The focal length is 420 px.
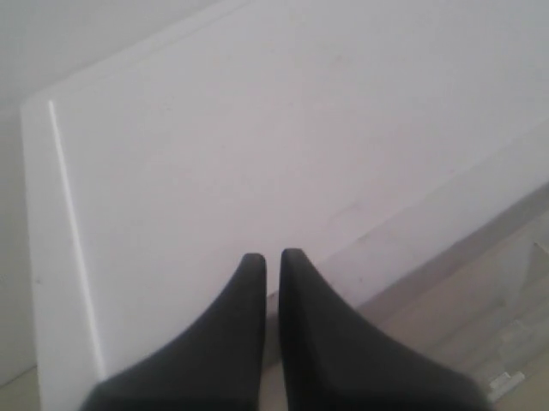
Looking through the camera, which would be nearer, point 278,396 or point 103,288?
point 278,396

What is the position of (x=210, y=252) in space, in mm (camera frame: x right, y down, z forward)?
(-24, 25, 160)

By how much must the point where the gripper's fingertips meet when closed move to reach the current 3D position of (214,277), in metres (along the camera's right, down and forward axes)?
(-0.023, 0.001, 0.032)

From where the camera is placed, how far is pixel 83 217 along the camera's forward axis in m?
0.19

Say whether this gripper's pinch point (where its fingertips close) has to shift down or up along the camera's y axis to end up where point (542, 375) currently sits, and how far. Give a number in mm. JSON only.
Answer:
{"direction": "down", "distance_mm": 93}

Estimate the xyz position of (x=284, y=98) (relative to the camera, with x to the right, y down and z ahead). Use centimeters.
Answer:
(0.6, -4.5, 21.6)

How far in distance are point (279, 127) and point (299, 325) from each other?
0.14m

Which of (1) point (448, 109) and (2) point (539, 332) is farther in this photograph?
(2) point (539, 332)

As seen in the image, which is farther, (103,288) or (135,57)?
(135,57)

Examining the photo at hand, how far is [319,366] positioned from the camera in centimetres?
6.0

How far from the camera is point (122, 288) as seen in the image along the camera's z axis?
15.8 cm

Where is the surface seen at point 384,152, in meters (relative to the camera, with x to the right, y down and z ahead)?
(0.045, -0.014, 0.171)

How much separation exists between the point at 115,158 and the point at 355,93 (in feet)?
0.41

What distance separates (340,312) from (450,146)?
4.13 inches

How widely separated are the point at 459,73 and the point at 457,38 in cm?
2.9

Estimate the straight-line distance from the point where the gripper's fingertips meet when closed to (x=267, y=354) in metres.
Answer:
0.02

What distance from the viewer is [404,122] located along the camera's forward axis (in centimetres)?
17.9

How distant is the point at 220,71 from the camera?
0.25 meters

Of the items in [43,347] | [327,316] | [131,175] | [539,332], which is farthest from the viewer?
[539,332]

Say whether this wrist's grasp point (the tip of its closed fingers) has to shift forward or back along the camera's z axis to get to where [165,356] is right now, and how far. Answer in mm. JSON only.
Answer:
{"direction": "back", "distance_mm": 55}

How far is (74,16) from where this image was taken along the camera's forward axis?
0.27 meters

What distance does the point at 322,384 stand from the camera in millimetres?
54

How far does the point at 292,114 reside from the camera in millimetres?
206

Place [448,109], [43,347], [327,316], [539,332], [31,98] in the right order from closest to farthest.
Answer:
1. [327,316]
2. [43,347]
3. [448,109]
4. [539,332]
5. [31,98]

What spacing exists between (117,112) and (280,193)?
0.428 feet

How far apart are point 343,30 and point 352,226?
14.2 cm

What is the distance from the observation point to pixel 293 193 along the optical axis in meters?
0.17
